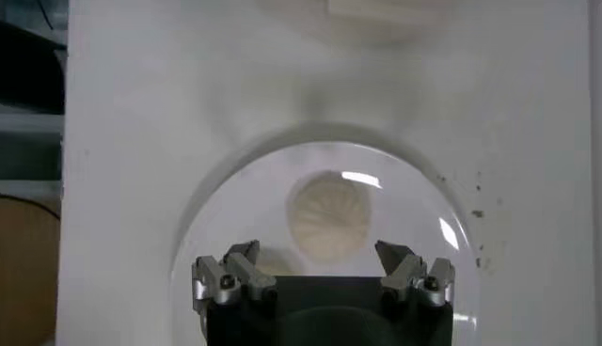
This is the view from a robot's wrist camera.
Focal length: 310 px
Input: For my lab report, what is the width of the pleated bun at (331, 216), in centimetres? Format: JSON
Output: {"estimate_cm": 9}
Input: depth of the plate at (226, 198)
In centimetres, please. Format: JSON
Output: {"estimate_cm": 30}
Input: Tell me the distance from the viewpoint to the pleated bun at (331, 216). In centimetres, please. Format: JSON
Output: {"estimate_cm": 33}
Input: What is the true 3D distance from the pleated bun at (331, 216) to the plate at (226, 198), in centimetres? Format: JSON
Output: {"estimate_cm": 11}
